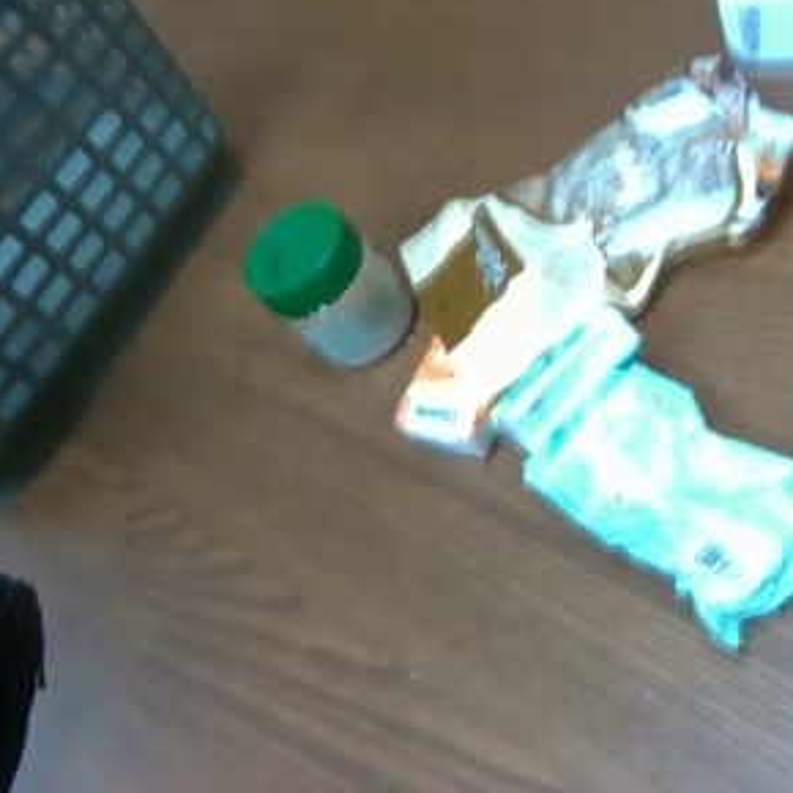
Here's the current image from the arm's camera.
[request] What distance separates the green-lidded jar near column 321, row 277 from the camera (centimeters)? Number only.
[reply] 47.1
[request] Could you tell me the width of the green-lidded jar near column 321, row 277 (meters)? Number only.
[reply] 0.060
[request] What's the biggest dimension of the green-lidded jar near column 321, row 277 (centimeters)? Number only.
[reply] 9.8
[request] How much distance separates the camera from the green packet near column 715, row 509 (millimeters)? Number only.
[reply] 355
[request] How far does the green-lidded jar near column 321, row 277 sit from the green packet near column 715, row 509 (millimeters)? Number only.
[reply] 232
